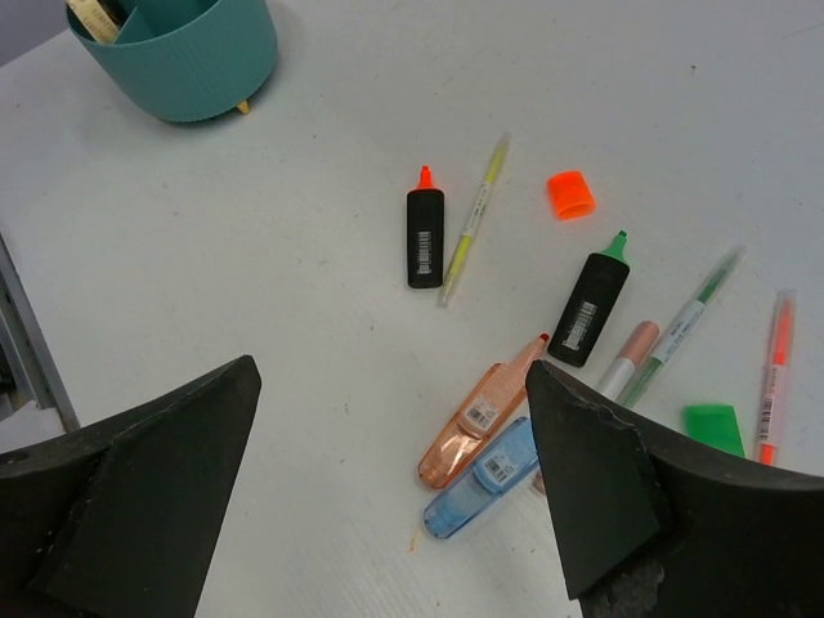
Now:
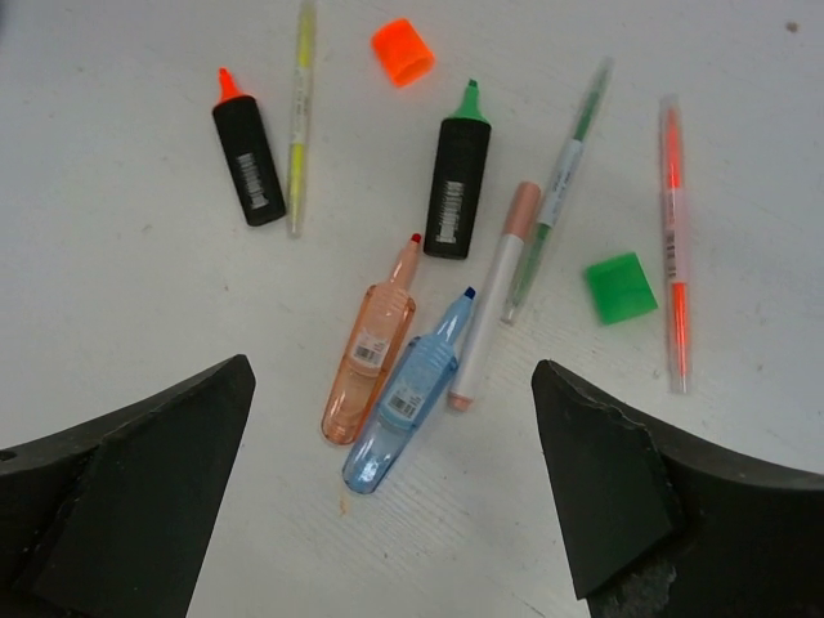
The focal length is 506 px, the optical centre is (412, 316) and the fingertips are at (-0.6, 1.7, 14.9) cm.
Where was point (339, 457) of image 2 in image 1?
[425, 498]
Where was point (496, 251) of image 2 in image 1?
[609, 369]
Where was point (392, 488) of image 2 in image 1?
[463, 541]
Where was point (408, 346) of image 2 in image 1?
[514, 423]
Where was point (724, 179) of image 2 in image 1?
out of view
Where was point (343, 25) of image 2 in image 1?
[527, 162]
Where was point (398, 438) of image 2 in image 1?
[483, 498]
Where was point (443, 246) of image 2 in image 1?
[566, 350]
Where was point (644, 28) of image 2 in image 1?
[775, 233]
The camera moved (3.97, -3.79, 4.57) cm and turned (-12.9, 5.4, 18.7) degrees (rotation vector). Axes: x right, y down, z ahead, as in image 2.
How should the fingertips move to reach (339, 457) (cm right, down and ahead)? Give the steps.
Match in image 1: (425, 498)
Lens distortion: small
Corrected for the turn = (425, 498) rotated by (12.9, -5.4, -18.7) degrees = (415, 373)
Parallax in y = 373 - 457 = -84 px
Pixels from centre = 373 - 316 = 57 px
Depth = (focal length * move down - pixels from centre * move ahead) / parallax = (506 * (-3.79) - 57 * 4.57) / (-84) = (-1917.74 - 260.49) / (-84) = -2178.23 / (-84) = 25.9 cm
Right of the camera = (x - centre x) * depth / focal length = (339 - 412) * 25.9 / 506 = -3.7 cm
Down from the camera = (y - centre y) * depth / focal length = (457 - 316) * 25.9 / 506 = 7.2 cm
From the fingertips = (right, down, depth) - fingertips = (-3.7, 7.2, 25.9) - (-0.6, 1.7, 14.9) = (-3.1, 5.5, 11.0) cm
Would closing now pinch that exact spot? no
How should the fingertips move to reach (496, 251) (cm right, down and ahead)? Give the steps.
Match in image 1: (609, 369)
Lens distortion: small
Corrected for the turn = (609, 369) rotated by (12.9, -5.4, -18.7) degrees = (547, 199)
Parallax in y = 199 - 251 = -52 px
Pixels from centre = 199 - 316 = -117 px
Depth = (focal length * move down - pixels from centre * move ahead) / parallax = (506 * (-3.79) - (-117) * 4.57) / (-52) = (-1917.74 - (-534.69)) / (-52) = -1383.05 / (-52) = 26.6 cm
Right of the camera = (x - centre x) * depth / focal length = (496 - 412) * 26.6 / 506 = 4.4 cm
Down from the camera = (y - centre y) * depth / focal length = (251 - 316) * 26.6 / 506 = -3.4 cm
From the fingertips = (right, down, depth) - fingertips = (4.4, -3.4, 26.6) - (-0.6, 1.7, 14.9) = (5.0, -5.1, 11.7) cm
Would closing now pinch that exact spot? no
